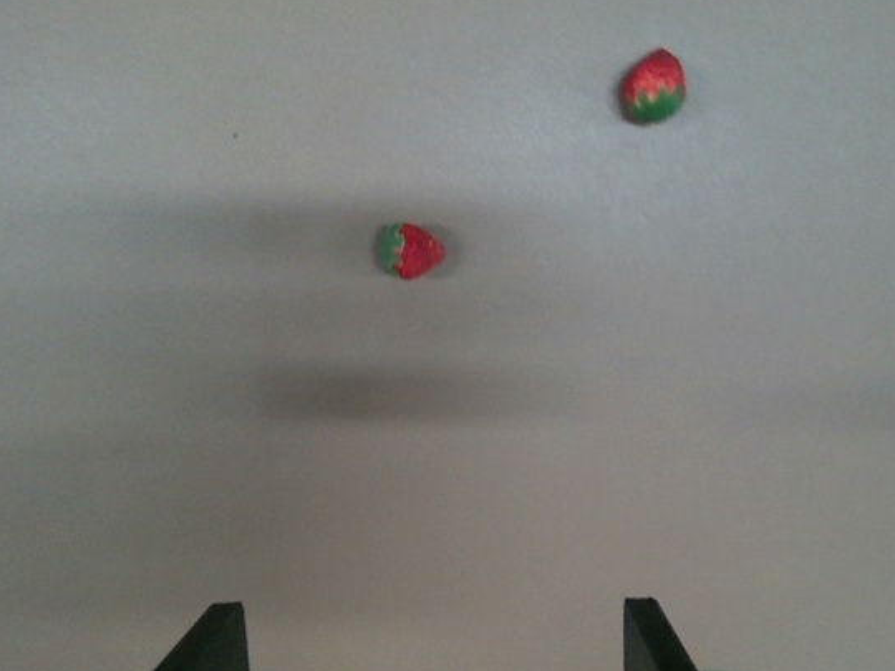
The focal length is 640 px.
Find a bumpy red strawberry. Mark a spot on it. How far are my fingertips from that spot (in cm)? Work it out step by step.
Where the fingertips would meet: pixel (436, 610), depth ≈ 16.4 cm
Bumpy red strawberry: pixel (652, 88), depth ≈ 32.7 cm
Forward = object depth - fingertip depth = 32.7 - 16.4 = 16.3 cm
Right of the fingertips ≈ 10.0 cm
Down from the fingertips ≈ -20.8 cm
Total distance = sqrt(forward^2 + right^2 + down^2) = sqrt(16.3^2 + 10.0^2 + (-20.8)^2) = 28.3 cm
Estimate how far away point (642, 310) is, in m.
0.383
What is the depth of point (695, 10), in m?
0.335
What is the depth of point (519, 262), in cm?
37.6
